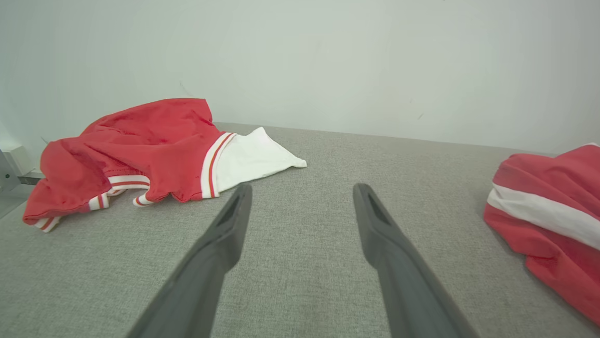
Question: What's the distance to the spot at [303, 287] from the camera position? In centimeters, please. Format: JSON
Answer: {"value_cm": 19.5}

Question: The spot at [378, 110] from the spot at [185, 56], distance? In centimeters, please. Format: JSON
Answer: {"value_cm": 47.1}

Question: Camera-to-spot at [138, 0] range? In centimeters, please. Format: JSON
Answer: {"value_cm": 54.4}

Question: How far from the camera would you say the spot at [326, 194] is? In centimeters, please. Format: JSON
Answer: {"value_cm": 28.5}

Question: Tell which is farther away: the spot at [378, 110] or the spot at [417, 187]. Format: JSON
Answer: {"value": "spot at [378, 110]"}

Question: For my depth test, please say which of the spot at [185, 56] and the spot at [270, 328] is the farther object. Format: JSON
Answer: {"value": "spot at [185, 56]"}

